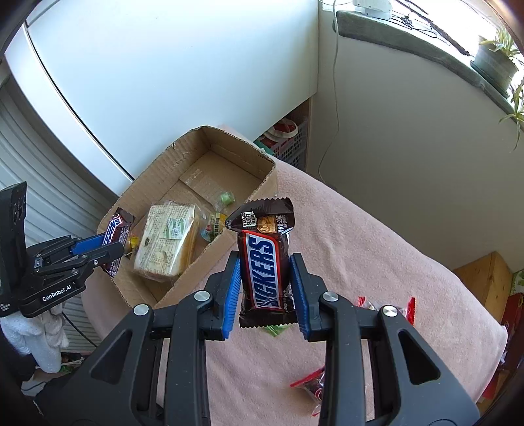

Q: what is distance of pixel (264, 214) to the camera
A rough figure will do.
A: 111 mm
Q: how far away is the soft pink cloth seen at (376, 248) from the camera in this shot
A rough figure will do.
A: 236 mm
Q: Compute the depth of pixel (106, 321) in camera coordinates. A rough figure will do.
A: 219 mm
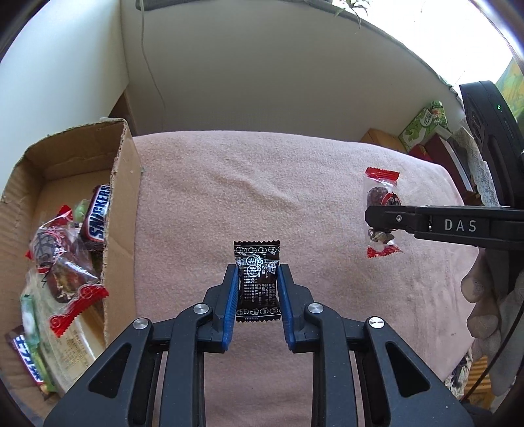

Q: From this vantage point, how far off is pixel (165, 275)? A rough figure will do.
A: 144 mm
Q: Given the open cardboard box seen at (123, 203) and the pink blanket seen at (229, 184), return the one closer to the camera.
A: the open cardboard box
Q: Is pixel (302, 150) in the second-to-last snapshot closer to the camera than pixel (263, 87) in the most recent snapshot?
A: no
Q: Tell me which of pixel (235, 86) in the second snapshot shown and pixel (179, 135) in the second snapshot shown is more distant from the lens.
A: pixel (235, 86) in the second snapshot shown
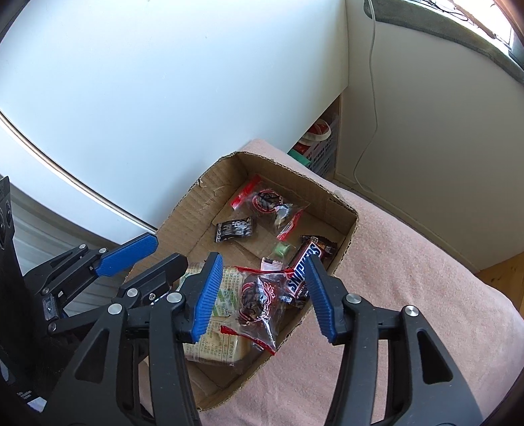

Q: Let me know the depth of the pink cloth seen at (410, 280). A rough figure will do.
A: 179 mm
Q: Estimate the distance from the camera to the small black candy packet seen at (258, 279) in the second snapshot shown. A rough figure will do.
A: 113 mm
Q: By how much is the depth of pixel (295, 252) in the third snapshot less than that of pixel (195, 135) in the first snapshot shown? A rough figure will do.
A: 101 mm
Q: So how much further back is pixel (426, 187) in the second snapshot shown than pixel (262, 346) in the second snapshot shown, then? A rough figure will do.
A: 129 mm
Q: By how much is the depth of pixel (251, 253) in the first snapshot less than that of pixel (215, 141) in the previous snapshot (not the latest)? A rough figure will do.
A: 101 mm
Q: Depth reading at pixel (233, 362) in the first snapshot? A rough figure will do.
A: 190 mm
